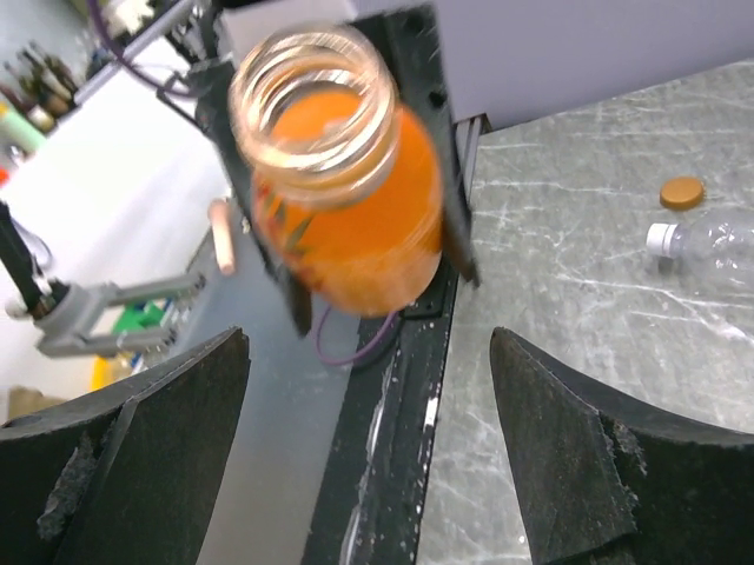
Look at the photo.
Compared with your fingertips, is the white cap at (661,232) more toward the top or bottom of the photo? The white cap at (661,232) is closer to the top edge than the fingertips.
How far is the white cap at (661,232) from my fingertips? 390 mm away.
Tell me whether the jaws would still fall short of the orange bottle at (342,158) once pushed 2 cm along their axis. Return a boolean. False
